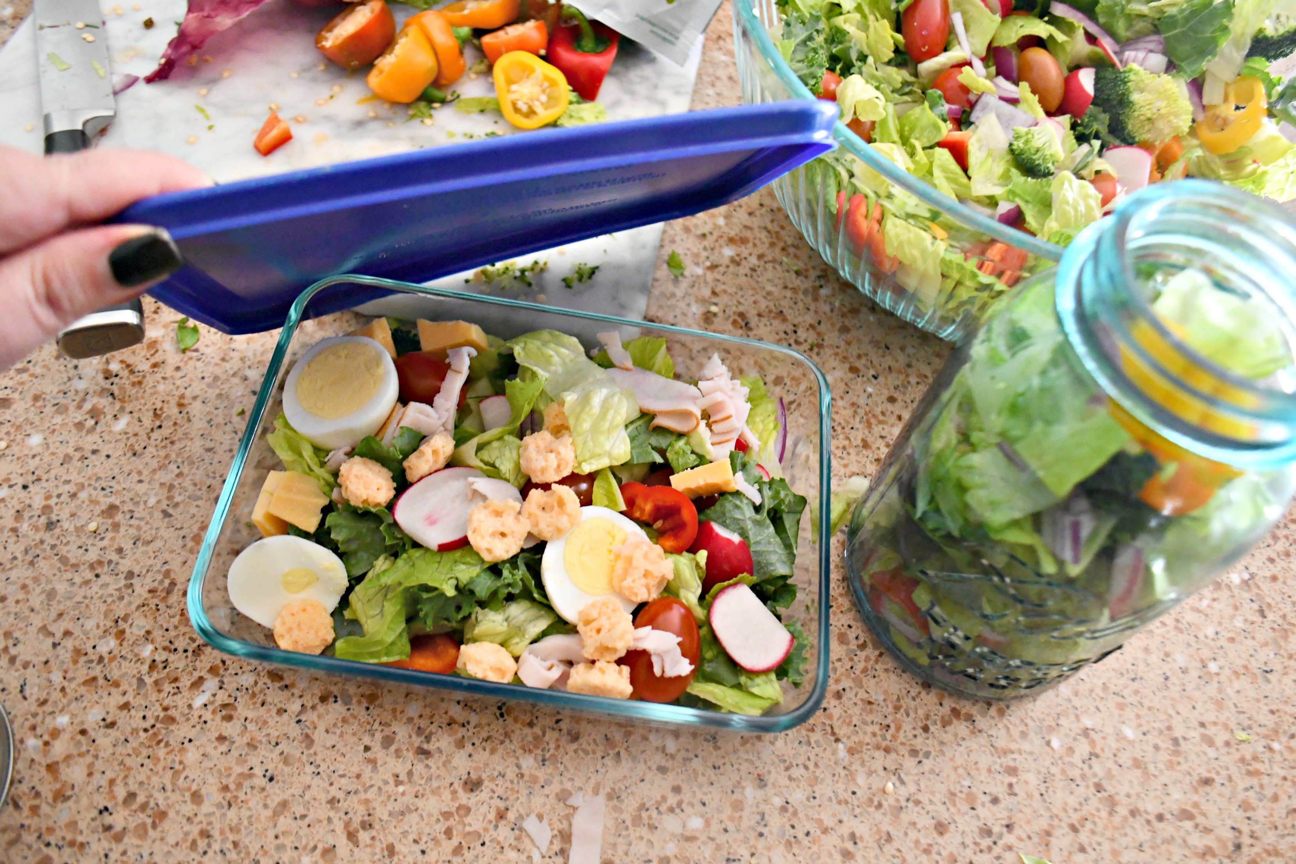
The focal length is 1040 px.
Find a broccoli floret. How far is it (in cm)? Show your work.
Pixel: (1142, 105)
Edges: (1094, 83), (1190, 126)
Size in the image = sqrt((1190 - 1094)^2 + (126 - 83)^2) = 105 px
True size ≈ 4.3 cm
Depth = focal length * true size / size in the image = 1040 * 4.3 / 105 = 42.6 cm
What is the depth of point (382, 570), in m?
0.35
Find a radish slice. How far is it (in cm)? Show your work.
Pixel: (438, 508)
Edges: (414, 538), (472, 468)
Size in the image = sqrt((472 - 414)^2 + (538 - 468)^2) = 91 px
True size ≈ 3.1 cm
Depth = focal length * true size / size in the image = 1040 * 3.1 / 91 = 35.4 cm
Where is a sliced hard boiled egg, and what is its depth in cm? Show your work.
Pixel: (284, 577)
Edges: (228, 586), (345, 568)
Size in the image = sqrt((345 - 228)^2 + (586 - 568)^2) = 118 px
True size ≈ 3.8 cm
Depth = focal length * true size / size in the image = 1040 * 3.8 / 118 = 33.5 cm
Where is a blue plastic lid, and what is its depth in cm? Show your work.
Pixel: (464, 204)
Edges: (153, 291), (832, 126)
Size in the image = sqrt((832 - 153)^2 + (291 - 126)^2) = 699 px
True size ≈ 22.4 cm
Depth = focal length * true size / size in the image = 1040 * 22.4 / 699 = 33.3 cm
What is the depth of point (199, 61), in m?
0.48
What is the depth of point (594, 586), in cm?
34.9
